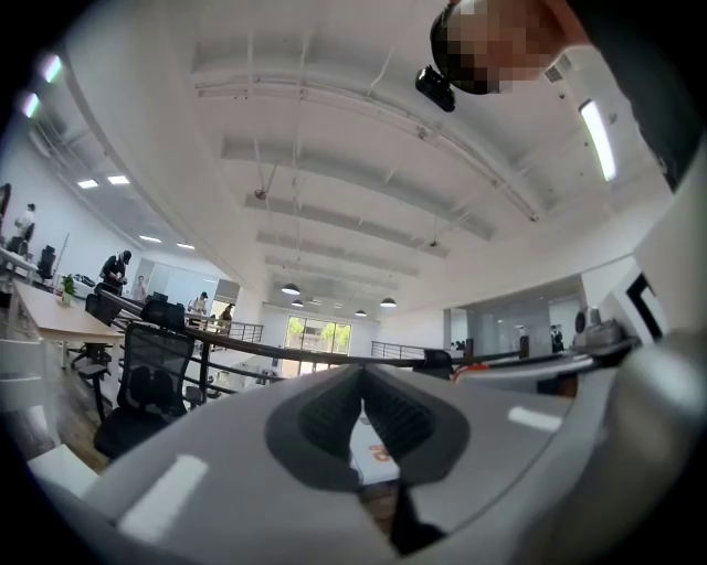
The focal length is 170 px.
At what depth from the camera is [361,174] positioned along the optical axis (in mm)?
2467

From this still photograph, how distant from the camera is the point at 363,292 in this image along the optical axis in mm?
7349

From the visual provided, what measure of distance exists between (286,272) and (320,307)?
2.03m

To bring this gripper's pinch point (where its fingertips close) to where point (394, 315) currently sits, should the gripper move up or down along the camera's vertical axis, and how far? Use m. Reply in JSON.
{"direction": "down", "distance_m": 1.303}

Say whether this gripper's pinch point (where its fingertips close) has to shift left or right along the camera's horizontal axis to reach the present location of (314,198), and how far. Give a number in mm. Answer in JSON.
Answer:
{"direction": "left", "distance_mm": 909}

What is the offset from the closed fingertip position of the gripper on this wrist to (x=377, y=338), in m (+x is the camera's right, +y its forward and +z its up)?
(0.879, 6.989, -2.459)

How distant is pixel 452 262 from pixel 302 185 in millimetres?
4542

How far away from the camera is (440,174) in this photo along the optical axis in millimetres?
2239

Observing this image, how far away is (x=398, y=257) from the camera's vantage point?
17.137 ft

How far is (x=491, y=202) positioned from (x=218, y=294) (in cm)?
766.9

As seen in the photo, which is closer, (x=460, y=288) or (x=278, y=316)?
(x=460, y=288)

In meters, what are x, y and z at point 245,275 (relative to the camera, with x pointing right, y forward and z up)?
(-3.316, 4.406, 0.189)

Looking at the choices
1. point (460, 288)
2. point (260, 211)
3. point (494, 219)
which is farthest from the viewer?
point (460, 288)

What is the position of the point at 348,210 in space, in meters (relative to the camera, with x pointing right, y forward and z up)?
(-0.192, 3.510, 1.591)

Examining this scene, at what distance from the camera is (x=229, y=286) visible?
4.75 meters

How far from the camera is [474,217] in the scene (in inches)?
117.24

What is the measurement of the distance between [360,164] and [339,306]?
5666mm

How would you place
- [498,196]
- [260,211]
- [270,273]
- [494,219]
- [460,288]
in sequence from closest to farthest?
[498,196]
[494,219]
[260,211]
[460,288]
[270,273]

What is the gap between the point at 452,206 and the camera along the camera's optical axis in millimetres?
2849

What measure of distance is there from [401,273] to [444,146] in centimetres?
433.3

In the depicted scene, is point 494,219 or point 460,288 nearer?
point 494,219

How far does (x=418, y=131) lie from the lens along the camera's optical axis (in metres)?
1.50

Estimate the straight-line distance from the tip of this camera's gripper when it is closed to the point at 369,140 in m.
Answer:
2.71

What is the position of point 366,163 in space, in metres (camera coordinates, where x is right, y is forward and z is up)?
(0.141, 2.283, 1.853)

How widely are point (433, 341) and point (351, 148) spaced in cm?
521.8

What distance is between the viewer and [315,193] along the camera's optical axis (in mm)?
3083

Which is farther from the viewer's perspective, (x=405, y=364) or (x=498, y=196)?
(x=498, y=196)
